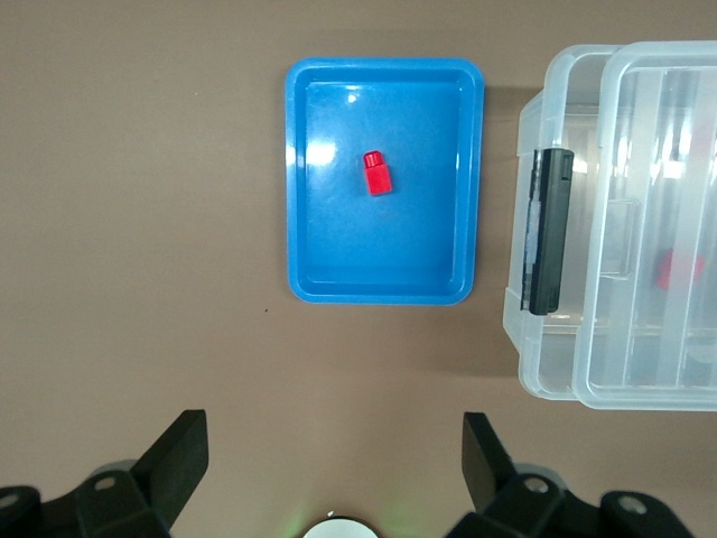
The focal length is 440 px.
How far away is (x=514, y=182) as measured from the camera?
623 millimetres

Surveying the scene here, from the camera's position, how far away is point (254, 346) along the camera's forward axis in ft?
2.216

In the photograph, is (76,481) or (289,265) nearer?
(289,265)

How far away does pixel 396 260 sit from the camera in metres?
0.646

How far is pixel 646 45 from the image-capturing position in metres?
0.430

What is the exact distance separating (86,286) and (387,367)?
0.479m

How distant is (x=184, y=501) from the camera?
13.1 centimetres

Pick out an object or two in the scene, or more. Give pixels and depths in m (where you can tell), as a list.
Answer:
- blue tray [295,181]: 0.605 m
- red block [378,174]: 0.593 m
- clear box [626,370]

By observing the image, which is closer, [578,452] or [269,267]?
[269,267]

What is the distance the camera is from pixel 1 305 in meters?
0.669

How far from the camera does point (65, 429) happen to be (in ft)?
2.320

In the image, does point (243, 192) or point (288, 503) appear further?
point (288, 503)

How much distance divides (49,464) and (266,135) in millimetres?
652

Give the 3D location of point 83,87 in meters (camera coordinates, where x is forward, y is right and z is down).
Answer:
(0.607, -0.393, -0.262)

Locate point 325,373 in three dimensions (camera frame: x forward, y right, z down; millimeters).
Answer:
(682, -57, 157)

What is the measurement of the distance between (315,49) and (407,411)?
21.81 inches

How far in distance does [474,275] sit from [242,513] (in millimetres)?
556

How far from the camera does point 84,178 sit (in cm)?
63.1
